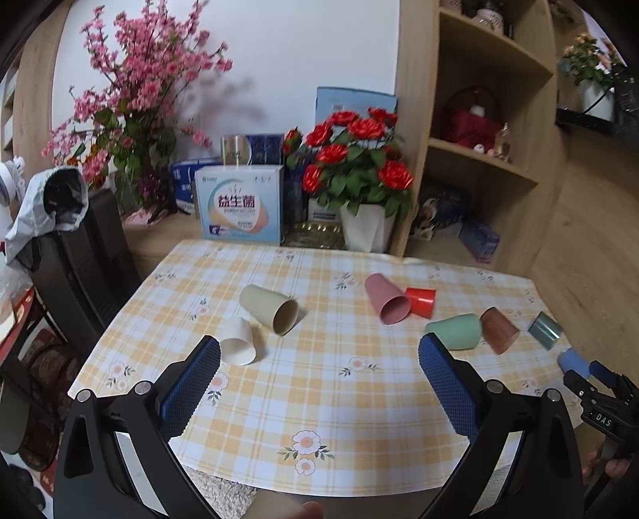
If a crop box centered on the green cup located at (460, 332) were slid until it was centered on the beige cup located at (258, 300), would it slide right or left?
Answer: Left.
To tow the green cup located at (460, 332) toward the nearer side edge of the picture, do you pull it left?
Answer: No.
